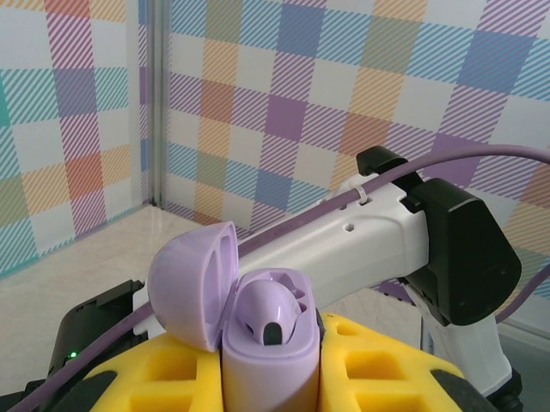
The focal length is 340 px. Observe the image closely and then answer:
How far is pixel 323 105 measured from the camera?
2.316 ft

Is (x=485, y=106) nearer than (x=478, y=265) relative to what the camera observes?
No

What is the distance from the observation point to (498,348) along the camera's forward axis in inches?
13.05

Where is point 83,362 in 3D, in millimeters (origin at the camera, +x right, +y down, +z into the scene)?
(-95, 80, 171)

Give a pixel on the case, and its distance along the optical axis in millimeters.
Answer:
(271, 369), 60 millimeters

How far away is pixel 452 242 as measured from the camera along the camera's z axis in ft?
0.618

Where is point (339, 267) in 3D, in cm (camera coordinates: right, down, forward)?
(4.1, 3.6, 20.0)

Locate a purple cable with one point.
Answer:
(481,151)

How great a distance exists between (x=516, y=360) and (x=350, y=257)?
0.651m

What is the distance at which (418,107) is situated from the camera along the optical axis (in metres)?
0.637

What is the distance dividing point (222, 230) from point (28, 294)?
25.58 inches

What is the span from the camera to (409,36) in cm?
60.2

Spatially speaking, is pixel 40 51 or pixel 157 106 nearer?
pixel 40 51

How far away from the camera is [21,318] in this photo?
20.71 inches

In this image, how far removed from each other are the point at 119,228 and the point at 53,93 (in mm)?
315

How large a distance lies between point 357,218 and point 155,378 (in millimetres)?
154

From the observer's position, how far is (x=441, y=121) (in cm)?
63.0

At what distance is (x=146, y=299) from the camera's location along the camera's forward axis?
0.200 metres

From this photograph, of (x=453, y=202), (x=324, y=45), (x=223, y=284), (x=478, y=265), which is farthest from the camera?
(x=324, y=45)
